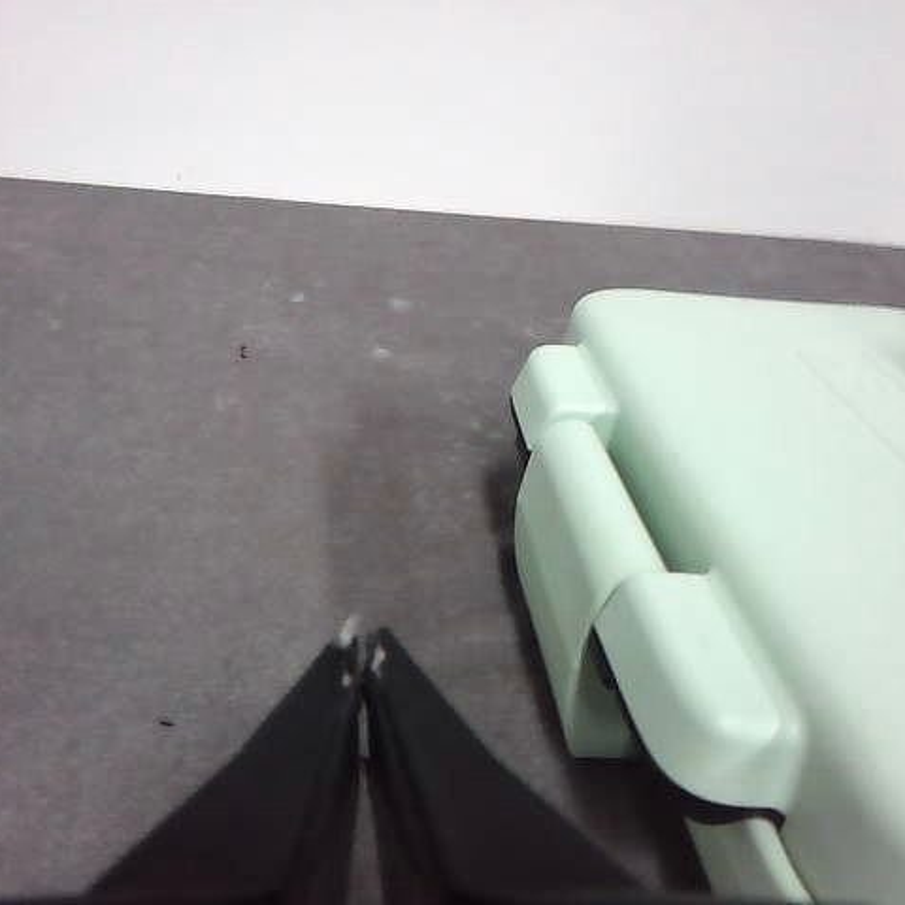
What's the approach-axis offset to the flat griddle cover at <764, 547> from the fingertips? 7.9 cm forward.
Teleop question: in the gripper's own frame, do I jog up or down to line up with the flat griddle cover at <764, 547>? Shift down.
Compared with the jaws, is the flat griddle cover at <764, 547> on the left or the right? The answer is right.
